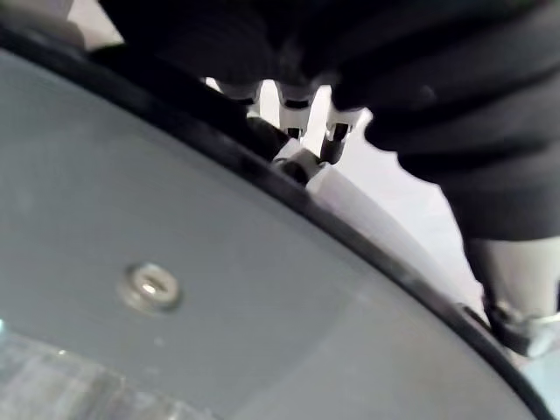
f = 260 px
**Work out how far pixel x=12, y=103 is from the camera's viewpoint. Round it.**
4cm.

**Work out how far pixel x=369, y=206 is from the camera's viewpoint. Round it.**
8cm.

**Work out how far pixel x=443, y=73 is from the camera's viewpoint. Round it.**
5cm.

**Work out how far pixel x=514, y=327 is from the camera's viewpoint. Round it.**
9cm.

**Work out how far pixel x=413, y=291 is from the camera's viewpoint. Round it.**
5cm.

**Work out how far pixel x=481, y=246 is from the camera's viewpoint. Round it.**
8cm.

